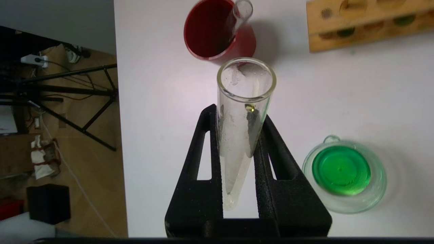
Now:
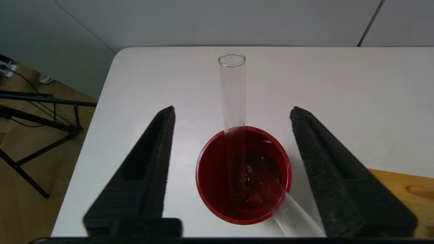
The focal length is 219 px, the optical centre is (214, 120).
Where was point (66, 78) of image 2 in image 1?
[88, 40]
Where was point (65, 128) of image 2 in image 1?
[105, 93]
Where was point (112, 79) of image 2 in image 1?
[118, 16]
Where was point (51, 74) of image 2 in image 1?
[75, 41]
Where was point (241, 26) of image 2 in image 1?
out of view
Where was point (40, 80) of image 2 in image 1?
[70, 60]
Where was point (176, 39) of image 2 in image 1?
out of view
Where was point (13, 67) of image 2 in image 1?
[44, 57]
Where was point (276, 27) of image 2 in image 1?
out of view
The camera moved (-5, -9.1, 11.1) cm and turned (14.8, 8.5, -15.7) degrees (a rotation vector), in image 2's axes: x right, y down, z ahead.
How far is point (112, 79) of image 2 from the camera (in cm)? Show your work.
In image 1: (118, 16)
Lens distortion: small
Without the rotation = (118, 16) rotated by (-14.8, -8.5, 15.7) degrees = (113, 49)
Shift in y = 49 - 79 = -30 px
Pixels from centre = 49 - 120 = -71 px
Depth = (focal length * move down - pixels from centre * move ahead) / shift = (219 * (-9.1) - (-71) * 11.1) / (-30) = (-1992.9 - (-788.1)) / (-30) = -1204.8 / (-30) = 40.2 cm
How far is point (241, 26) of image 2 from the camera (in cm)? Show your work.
In image 1: out of view, so can't triangulate
Depth ≈ 29.3 cm
